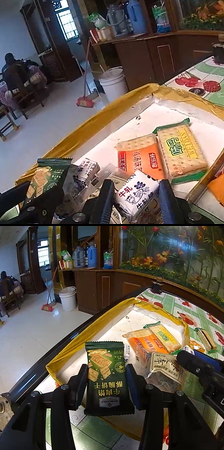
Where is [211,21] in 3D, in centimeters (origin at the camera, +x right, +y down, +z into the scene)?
(66.9, -68.4, 96.5)

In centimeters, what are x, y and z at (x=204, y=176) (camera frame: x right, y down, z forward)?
(8.5, 5.8, 13.4)

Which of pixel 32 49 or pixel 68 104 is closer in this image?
pixel 68 104

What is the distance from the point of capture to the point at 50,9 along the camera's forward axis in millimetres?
3061

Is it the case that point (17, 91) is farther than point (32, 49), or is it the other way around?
point (32, 49)

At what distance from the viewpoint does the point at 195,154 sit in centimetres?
18.0

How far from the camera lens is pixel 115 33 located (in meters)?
1.584

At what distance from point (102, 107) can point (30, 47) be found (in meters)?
3.784

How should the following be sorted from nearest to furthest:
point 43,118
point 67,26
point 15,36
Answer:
1. point 43,118
2. point 15,36
3. point 67,26

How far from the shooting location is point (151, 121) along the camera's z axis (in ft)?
0.951

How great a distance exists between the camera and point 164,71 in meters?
1.425

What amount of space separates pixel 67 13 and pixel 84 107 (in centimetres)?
394.0

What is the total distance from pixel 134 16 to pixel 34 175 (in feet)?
5.134

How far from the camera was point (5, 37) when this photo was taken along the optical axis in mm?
3954

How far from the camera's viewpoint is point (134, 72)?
1.644m

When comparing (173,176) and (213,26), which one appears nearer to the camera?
(173,176)

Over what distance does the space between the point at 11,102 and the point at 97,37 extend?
1926 mm

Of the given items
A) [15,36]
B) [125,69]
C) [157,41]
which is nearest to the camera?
[157,41]

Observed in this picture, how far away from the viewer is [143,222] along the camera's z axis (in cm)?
11.5

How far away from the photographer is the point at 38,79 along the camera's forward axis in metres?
3.037

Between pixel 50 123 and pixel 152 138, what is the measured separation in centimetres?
229.1

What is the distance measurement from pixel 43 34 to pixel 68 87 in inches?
79.67

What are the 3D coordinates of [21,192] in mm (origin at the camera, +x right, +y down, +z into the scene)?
(-105, 84, 159)
